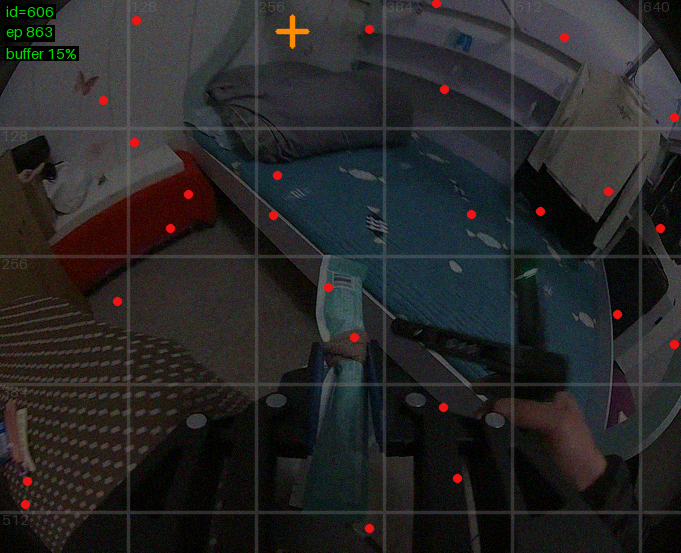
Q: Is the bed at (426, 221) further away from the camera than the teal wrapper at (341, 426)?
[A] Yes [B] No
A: A
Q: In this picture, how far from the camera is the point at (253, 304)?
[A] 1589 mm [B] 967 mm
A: B
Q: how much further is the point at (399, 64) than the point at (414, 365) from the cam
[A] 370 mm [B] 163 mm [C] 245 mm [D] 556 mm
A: D
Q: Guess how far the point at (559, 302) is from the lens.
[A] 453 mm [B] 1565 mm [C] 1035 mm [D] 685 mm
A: D
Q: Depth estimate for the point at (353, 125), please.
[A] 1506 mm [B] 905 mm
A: B
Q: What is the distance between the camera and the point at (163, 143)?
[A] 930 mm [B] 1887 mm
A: A
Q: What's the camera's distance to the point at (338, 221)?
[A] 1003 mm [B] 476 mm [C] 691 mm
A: C
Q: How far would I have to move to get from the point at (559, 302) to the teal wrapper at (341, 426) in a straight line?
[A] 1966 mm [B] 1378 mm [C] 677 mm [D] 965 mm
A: D
